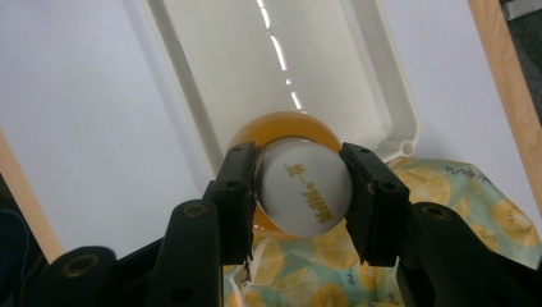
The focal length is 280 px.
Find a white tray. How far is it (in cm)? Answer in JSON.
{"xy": [267, 56], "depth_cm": 27.6}
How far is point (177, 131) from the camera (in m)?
0.260
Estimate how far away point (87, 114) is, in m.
0.244
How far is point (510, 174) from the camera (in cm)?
34.3
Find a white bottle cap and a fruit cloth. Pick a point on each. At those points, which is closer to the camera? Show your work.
White bottle cap: pixel (303, 182), depth ≈ 8.6 cm
Fruit cloth: pixel (334, 285), depth ≈ 29.2 cm
Depths: 8.6 < 29.2
Closer: white bottle cap
